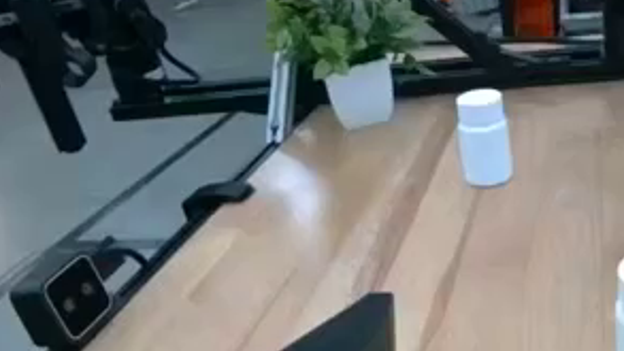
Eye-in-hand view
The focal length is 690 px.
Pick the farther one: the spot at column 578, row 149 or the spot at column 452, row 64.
spot at column 452, row 64
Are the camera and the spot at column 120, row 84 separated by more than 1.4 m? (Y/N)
N.
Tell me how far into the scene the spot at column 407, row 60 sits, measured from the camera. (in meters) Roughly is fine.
0.78
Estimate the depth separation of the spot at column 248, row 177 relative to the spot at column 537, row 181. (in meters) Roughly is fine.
0.15
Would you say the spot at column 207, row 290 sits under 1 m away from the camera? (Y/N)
Y.
